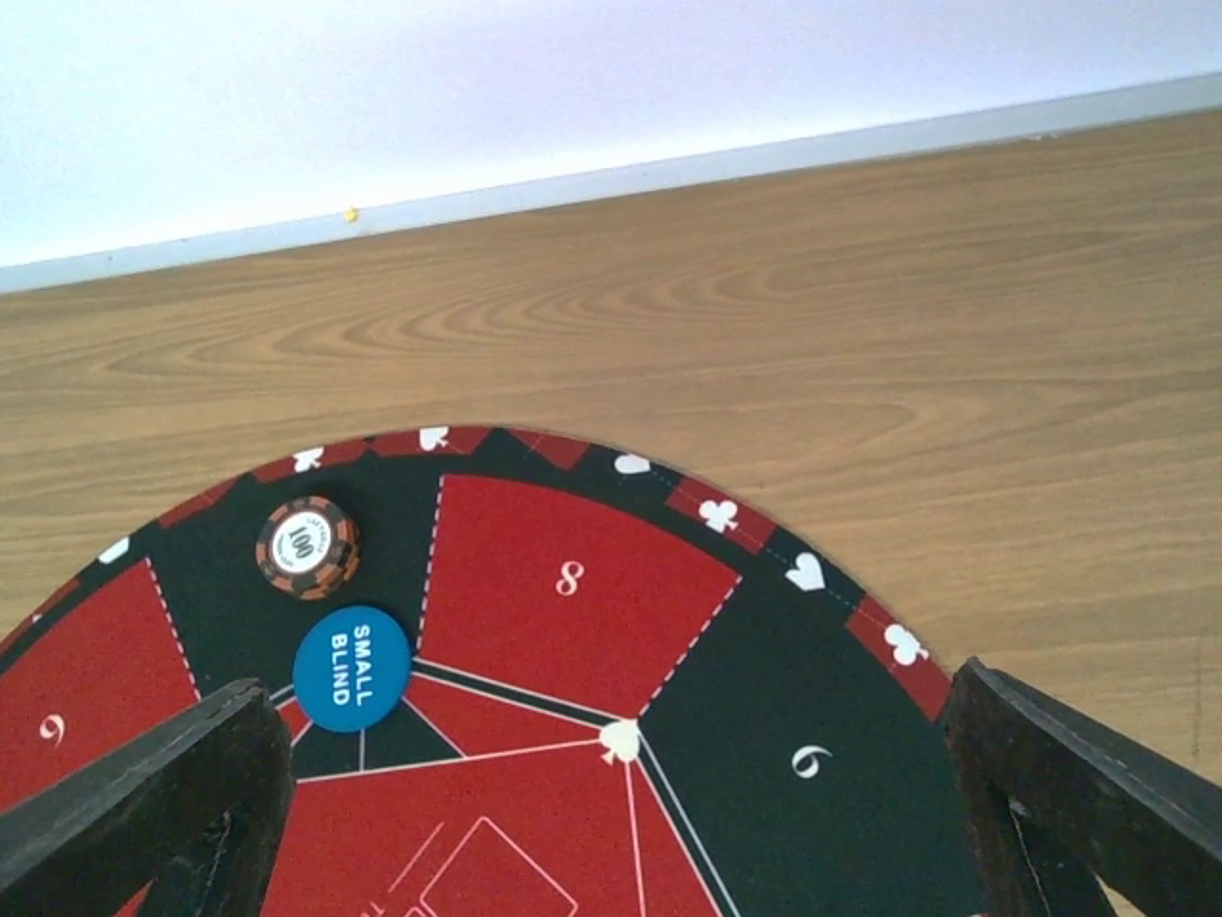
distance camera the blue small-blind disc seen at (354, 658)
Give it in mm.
296

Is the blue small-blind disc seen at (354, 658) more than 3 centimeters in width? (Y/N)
Y

